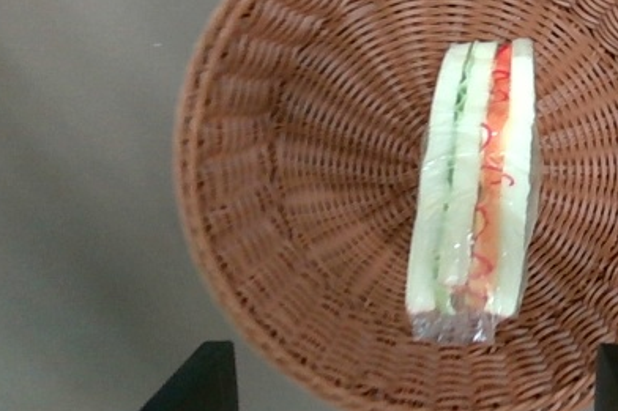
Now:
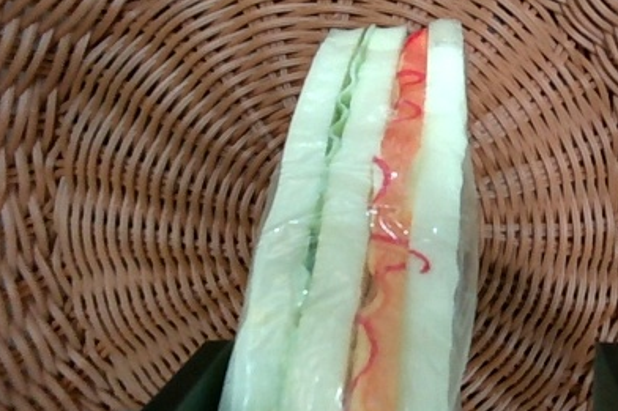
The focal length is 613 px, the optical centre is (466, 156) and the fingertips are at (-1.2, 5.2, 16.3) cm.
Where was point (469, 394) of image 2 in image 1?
[532, 274]
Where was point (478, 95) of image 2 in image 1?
[541, 83]
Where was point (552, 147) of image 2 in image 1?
[588, 116]
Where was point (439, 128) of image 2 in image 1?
[518, 107]
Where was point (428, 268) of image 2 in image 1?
[513, 183]
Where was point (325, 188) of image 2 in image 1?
[456, 140]
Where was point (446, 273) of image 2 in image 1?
[523, 186]
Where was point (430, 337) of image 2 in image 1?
[515, 217]
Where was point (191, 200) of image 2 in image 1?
[360, 148]
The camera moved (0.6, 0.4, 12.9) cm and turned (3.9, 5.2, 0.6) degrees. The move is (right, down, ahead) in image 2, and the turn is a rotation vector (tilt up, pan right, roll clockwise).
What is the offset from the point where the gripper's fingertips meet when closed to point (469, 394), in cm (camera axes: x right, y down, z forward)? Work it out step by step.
Match in image 1: (532, 274)
Lens distortion: small
Corrected for the turn = (532, 274) rotated by (-3.9, -5.2, -0.6) degrees = (478, 317)
Parallax in y = 317 - 394 = -77 px
Pixels from centre = 317 - 156 = 161 px
Depth = (focal length * move down - pixels from centre * move ahead) / parallax = (613 * 0.4 - 161 * 12.9) / (-77) = (245.2 - 2076.9) / (-77) = -1831.7 / (-77) = 23.8 cm
Right of the camera = (x - centre x) * depth / focal length = (469 - 466) * 23.8 / 613 = 0.1 cm
Down from the camera = (y - centre y) * depth / focal length = (394 - 156) * 23.8 / 613 = 9.2 cm
From the fingertips = (right, down, depth) - fingertips = (0.1, 9.2, 23.8) - (-1.2, 5.2, 16.3) = (1.3, 4.0, 7.5) cm
Is that point where the fingertips would close? no
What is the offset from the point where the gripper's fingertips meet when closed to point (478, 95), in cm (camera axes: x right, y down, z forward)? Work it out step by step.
Match in image 1: (541, 83)
Lens distortion: small
Corrected for the turn = (541, 83) rotated by (-3.9, -5.2, -0.6) degrees = (484, 125)
Parallax in y = 125 - 95 = 30 px
Pixels from centre = 125 - 156 = -31 px
Depth = (focal length * move down - pixels from centre * move ahead) / parallax = (613 * 0.4 - (-31) * 12.9) / 30 = (245.2 - (-399.9)) / 30 = 645.1 / 30 = 21.5 cm
Right of the camera = (x - centre x) * depth / focal length = (478 - 466) * 21.5 / 613 = 0.4 cm
Down from the camera = (y - centre y) * depth / focal length = (95 - 156) * 21.5 / 613 = -2.1 cm
From the fingertips = (right, down, depth) - fingertips = (0.4, -2.1, 21.5) - (-1.2, 5.2, 16.3) = (1.6, -7.3, 5.2) cm
Is that point where the fingertips would close? no
